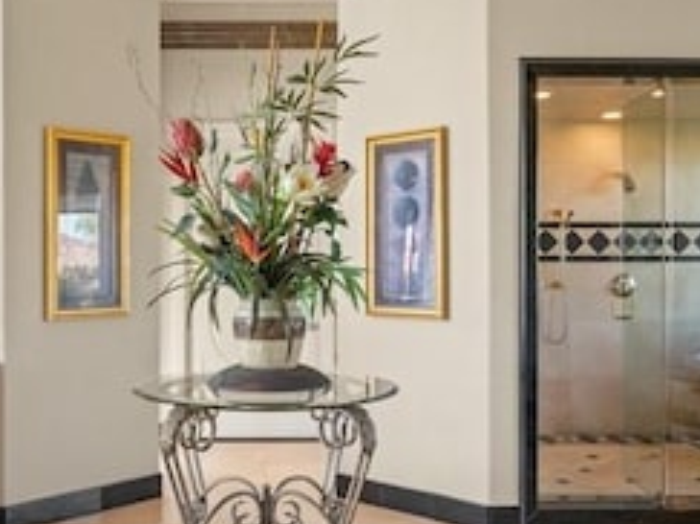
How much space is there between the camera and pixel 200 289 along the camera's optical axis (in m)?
2.80

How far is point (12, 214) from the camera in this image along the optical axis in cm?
468

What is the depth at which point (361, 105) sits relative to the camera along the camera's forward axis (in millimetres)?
5424

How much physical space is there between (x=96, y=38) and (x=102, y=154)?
65cm

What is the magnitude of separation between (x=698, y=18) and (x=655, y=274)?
156 centimetres

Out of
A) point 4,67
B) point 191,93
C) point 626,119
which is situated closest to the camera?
point 4,67

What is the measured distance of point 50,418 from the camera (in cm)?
488

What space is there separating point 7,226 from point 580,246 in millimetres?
3330

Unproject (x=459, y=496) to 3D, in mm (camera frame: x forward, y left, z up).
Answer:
(4994, -577, -1271)

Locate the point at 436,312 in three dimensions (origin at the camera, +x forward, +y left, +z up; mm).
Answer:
(5087, -461, -278)

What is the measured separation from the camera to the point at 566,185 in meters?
5.49

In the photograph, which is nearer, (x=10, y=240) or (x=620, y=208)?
(x=10, y=240)

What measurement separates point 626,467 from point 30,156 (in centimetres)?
382

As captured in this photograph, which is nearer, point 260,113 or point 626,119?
point 260,113

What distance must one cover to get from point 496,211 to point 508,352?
2.45 ft

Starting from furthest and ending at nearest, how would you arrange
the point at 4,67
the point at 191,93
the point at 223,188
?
the point at 191,93, the point at 4,67, the point at 223,188

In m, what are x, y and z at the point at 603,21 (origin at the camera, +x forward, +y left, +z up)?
(4.96, -1.32, 1.27)

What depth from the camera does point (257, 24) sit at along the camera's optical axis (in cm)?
686

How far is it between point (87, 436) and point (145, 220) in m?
1.32

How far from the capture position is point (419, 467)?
17.0ft

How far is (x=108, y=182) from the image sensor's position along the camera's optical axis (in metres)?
5.16

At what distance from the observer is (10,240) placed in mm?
4672

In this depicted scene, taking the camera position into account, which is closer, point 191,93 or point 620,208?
point 620,208
